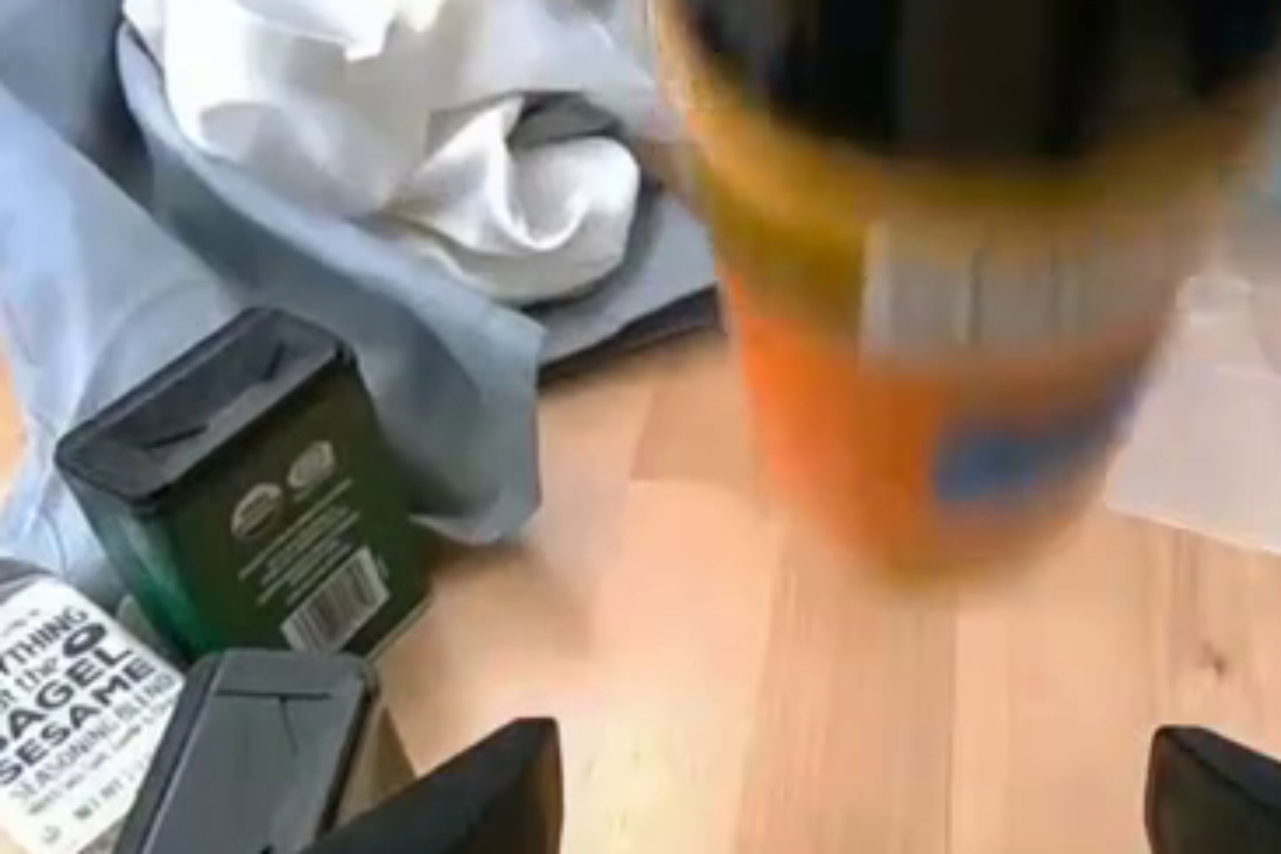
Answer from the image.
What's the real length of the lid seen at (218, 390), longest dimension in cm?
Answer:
about 5.7 cm
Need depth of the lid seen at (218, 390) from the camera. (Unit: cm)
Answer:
about 22.8 cm
